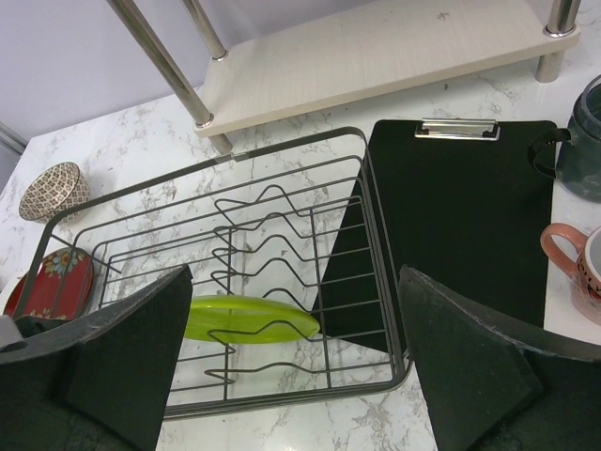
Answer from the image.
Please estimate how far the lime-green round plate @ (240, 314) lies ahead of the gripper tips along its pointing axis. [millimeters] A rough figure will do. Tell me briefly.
About 64 millimetres, forward only.

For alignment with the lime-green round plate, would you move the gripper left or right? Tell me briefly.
Left for the lime-green round plate.

